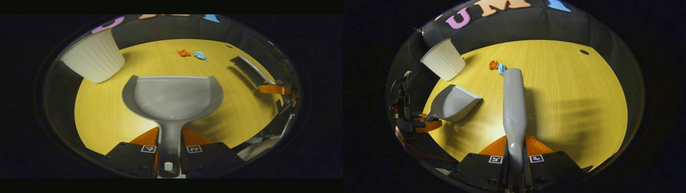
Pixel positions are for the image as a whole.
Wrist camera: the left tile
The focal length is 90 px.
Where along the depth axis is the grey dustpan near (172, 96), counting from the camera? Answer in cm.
Approx. 16.6 centimetres
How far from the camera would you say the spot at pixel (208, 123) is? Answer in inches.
Approx. 5.9 inches
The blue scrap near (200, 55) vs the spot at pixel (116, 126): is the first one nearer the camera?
Nope
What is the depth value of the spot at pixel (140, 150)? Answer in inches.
Approx. 2.4 inches
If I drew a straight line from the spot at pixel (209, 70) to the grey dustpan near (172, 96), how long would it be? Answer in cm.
Approx. 14.7 centimetres
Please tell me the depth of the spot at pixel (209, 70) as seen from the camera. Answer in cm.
Approx. 21.8 centimetres
